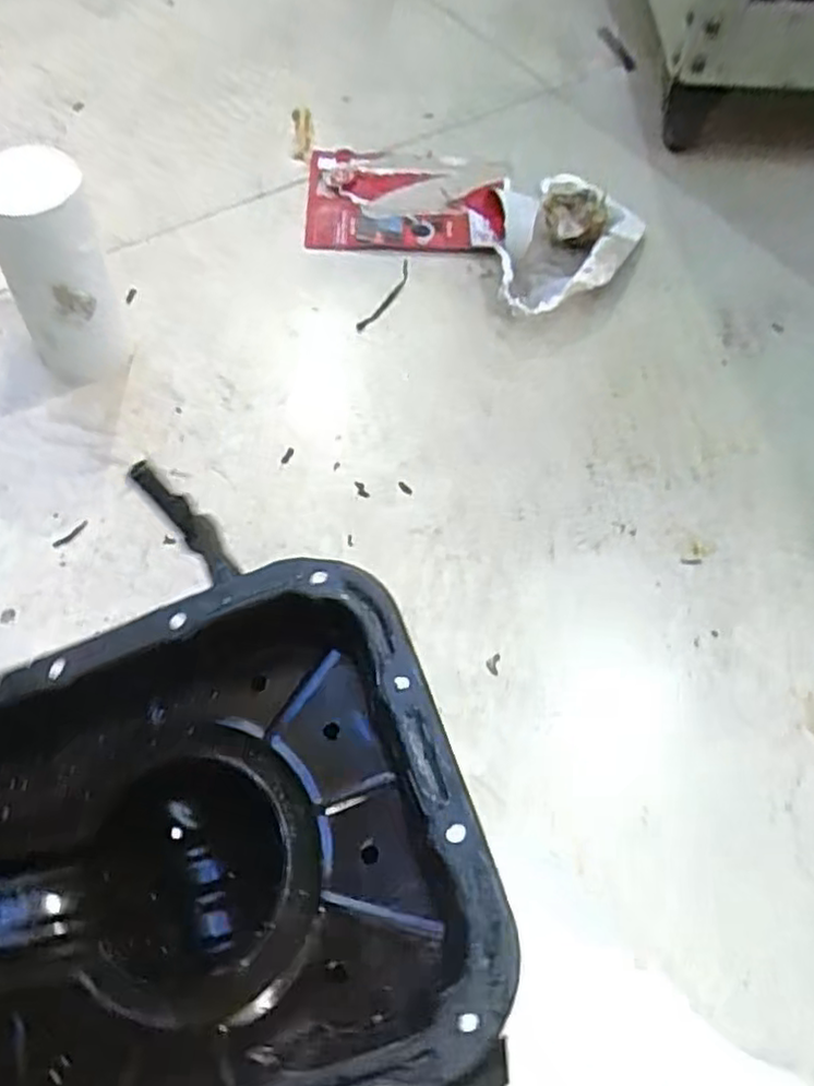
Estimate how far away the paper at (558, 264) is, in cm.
68.4
